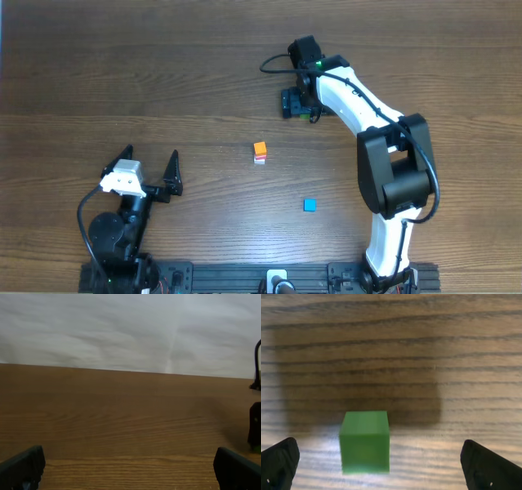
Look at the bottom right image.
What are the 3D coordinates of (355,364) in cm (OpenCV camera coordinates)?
(-2.2, -1.7, 10.7)

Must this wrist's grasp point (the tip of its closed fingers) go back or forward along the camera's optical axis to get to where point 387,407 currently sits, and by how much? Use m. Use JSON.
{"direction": "forward", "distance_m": 0.018}

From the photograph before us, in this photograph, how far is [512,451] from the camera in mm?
138

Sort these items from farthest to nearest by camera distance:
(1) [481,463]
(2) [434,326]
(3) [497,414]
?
1. (3) [497,414]
2. (2) [434,326]
3. (1) [481,463]

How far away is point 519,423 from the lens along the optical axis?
13.1 cm

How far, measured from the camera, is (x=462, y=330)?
10.8 centimetres

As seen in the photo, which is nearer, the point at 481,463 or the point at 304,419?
the point at 481,463

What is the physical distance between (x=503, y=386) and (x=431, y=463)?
72 mm

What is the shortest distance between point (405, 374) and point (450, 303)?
4.7 cm

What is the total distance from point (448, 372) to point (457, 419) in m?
0.034

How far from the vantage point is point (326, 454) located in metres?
0.123

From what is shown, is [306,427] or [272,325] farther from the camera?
[306,427]

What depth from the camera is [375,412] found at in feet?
0.366

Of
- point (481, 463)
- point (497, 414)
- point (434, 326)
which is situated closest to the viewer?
point (481, 463)

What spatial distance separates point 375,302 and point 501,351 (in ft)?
0.268

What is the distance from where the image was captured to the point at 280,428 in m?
0.114

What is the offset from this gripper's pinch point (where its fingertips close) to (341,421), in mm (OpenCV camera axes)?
(-26, -12, 18)

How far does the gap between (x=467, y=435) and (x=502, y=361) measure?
5.4 cm

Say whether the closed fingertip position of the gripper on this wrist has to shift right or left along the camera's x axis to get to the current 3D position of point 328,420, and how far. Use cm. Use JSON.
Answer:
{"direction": "left", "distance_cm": 3.5}

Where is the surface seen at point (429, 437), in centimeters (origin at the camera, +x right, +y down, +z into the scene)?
(2.6, 3.2, 12.7)

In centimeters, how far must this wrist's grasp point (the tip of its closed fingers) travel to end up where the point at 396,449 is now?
3.2

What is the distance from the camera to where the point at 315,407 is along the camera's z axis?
0.371ft

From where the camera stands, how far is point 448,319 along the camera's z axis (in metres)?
0.105

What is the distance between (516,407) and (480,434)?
30 millimetres

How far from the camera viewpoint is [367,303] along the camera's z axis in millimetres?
98

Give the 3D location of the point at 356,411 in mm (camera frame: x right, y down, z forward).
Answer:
(-23, 13, 113)

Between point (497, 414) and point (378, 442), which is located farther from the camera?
point (497, 414)
